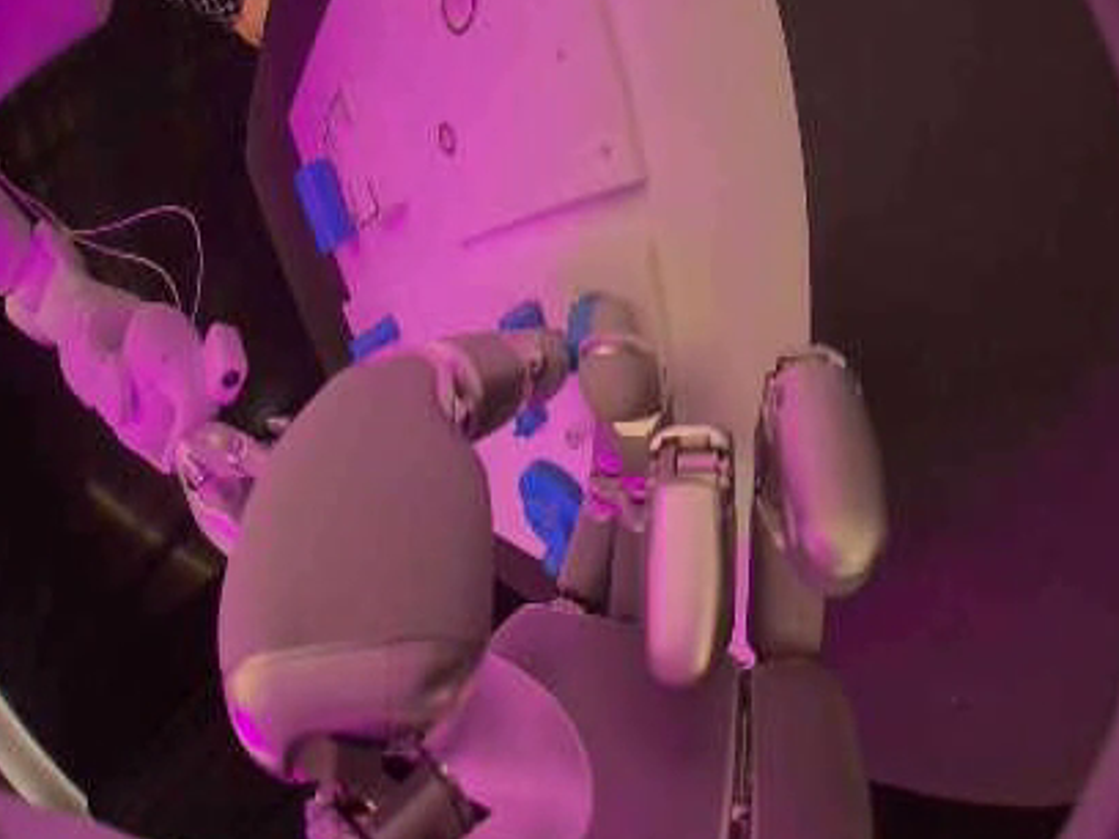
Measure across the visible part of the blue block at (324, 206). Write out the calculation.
Actual size ~ 5.8 cm
Edges: (310, 162), (337, 243)
Size in pixels = sqrt((337 - 310)**2 + (243 - 162)**2) = 85 px
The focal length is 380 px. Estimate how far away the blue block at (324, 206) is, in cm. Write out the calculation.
Depth = focal length * actual size / size in pixels = 380 * 5.8 / 85 = 25.9 cm
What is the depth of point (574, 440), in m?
0.186
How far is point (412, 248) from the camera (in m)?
0.225
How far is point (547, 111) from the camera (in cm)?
11.9
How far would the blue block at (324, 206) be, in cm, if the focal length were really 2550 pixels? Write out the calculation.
Depth = focal length * actual size / size in pixels = 2550 * 5.8 / 85 = 174.0 cm
